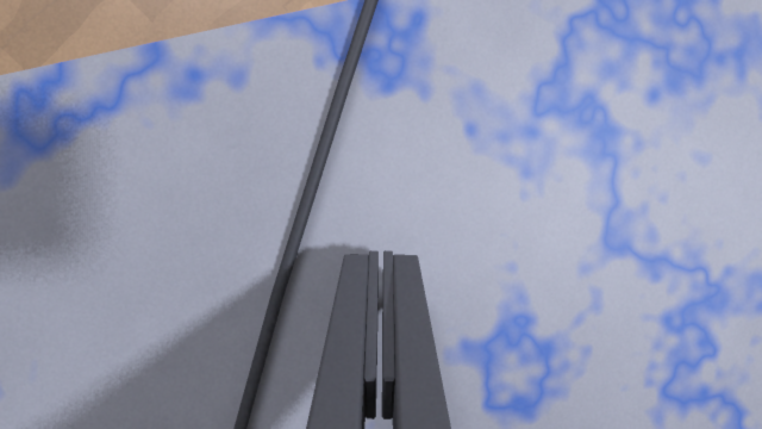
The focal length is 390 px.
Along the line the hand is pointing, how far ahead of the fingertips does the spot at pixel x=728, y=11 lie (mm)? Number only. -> 60
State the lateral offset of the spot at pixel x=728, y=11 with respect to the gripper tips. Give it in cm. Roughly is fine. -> 10 to the right
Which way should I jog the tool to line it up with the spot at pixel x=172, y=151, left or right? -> left
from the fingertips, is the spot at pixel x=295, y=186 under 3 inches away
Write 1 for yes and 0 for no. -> 1
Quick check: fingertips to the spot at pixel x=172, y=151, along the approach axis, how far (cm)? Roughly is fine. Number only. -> 2
